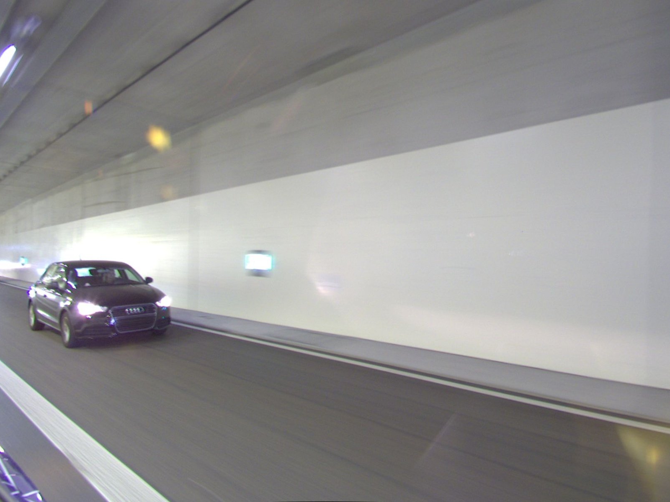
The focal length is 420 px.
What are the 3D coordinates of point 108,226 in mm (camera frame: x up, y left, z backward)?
(885, 8424, -15375)

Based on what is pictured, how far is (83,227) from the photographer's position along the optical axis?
17403 mm

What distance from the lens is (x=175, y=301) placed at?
11626mm

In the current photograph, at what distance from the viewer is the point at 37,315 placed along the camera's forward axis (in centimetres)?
803

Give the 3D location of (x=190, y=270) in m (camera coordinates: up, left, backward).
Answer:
(-0.49, 3.88, -11.12)

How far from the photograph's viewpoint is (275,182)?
28.9 feet

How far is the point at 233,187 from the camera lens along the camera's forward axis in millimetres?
9848

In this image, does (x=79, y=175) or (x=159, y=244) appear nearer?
(x=159, y=244)

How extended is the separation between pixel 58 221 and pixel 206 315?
14.6 m

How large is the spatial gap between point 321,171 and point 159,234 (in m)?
6.89

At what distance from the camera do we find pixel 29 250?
24.5 m

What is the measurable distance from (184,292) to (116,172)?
21.7 ft

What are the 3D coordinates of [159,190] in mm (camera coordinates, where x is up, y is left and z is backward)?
(1778, 5306, -12497)

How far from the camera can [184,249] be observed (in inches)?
449

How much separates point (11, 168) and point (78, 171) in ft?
7.69

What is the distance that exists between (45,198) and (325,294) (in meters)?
21.6

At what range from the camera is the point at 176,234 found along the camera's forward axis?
38.4 feet

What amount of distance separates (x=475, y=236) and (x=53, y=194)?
886 inches

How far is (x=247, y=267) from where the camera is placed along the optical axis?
9.40m
